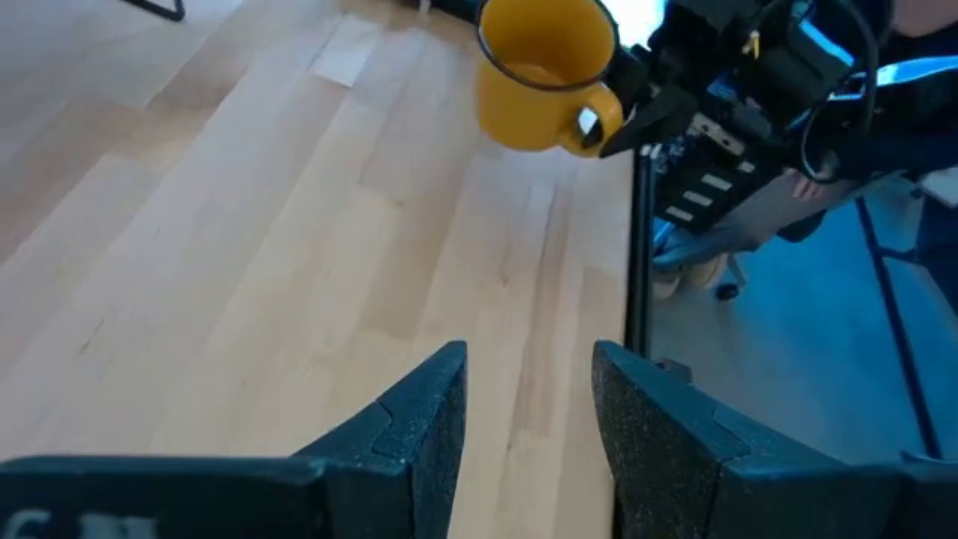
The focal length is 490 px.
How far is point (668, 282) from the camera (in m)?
1.613
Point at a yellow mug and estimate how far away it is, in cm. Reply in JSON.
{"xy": [547, 38], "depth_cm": 40.3}
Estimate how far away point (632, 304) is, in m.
0.490
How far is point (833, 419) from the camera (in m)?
1.650
